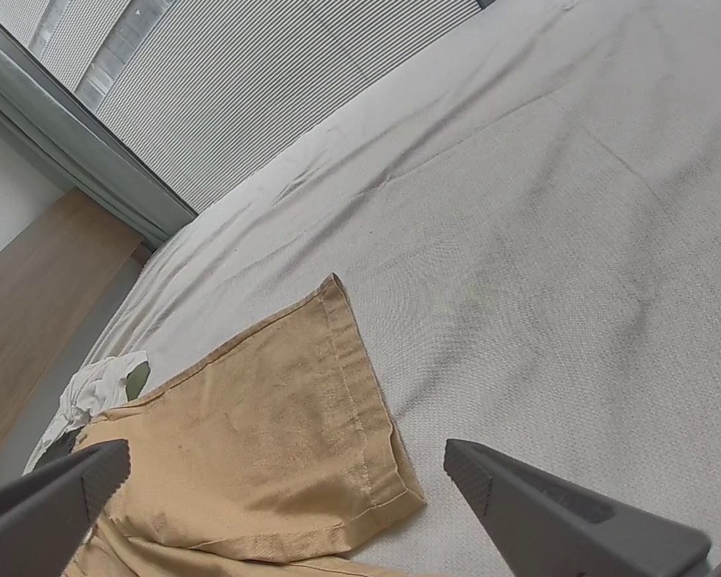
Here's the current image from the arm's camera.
> Compute the depth of the surface at (204, 119) in camera coordinates. [mm]
1075
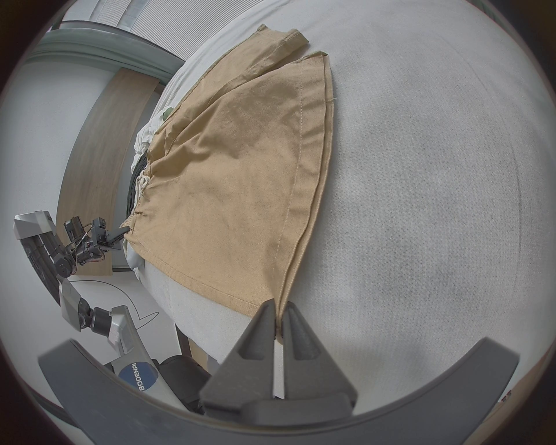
> Compute the depth of the surface at (371, 240) in camera coordinates. [mm]
76
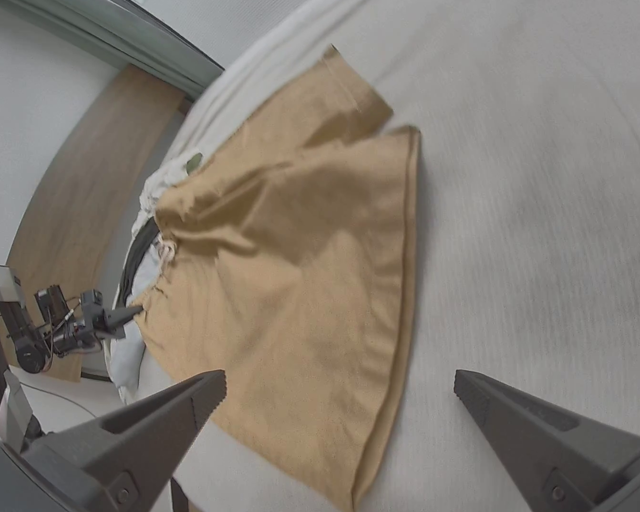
> Compute the depth of the surface at (556, 339) in camera coordinates. [mm]
70
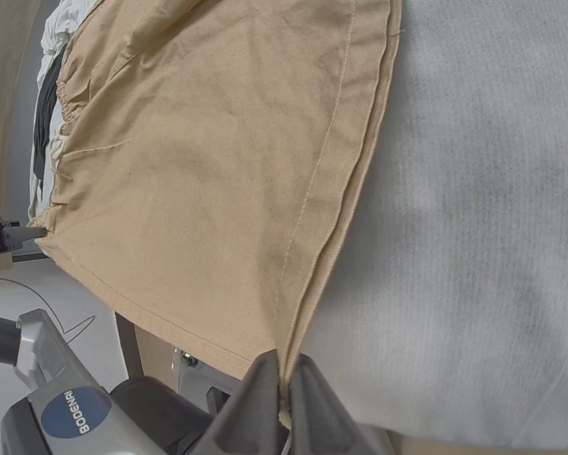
> Compute the depth of the surface at (479, 253) in camera coordinates. [mm]
97
